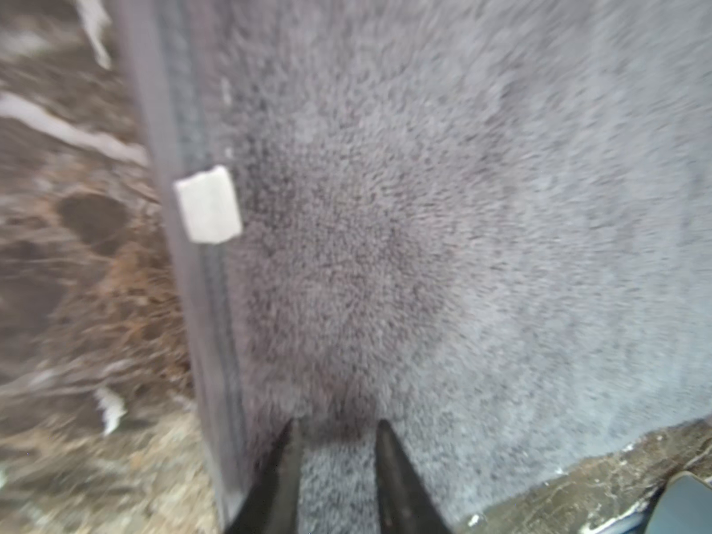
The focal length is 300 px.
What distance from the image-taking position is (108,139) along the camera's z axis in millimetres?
76

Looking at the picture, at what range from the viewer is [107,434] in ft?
0.31

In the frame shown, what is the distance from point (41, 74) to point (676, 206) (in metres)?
0.21

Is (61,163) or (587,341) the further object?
(587,341)

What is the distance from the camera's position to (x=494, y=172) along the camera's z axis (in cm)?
9.3

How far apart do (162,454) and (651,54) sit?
0.21 metres

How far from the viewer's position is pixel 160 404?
0.322 ft

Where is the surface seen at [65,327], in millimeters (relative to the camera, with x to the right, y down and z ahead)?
(-86, 17, 82)

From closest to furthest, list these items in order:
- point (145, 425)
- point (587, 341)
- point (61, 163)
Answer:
point (61, 163), point (145, 425), point (587, 341)

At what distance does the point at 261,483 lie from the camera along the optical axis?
0.07 meters

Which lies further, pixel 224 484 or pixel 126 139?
pixel 224 484

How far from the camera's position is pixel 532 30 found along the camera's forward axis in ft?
0.28

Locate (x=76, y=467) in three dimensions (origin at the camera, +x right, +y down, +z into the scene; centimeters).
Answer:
(-9.4, 6.3, 9.3)

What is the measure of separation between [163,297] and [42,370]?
0.04 m

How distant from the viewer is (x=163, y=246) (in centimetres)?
8.6

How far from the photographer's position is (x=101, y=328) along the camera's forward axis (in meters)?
0.09

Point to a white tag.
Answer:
[208, 205]

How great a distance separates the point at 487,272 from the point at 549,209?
2.8 cm
